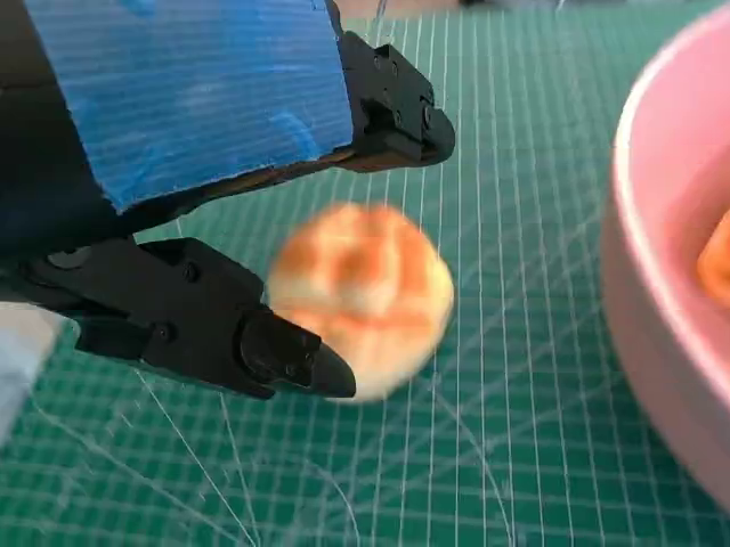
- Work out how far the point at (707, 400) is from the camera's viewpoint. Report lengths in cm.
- Around 8.3 cm
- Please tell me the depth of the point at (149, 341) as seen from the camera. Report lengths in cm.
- Around 7.6 cm
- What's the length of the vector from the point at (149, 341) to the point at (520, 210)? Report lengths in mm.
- Around 189 mm
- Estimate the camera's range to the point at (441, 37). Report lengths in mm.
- Around 305 mm
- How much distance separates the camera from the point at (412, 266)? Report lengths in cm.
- Around 15.5 cm
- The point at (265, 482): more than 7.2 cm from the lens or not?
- Yep
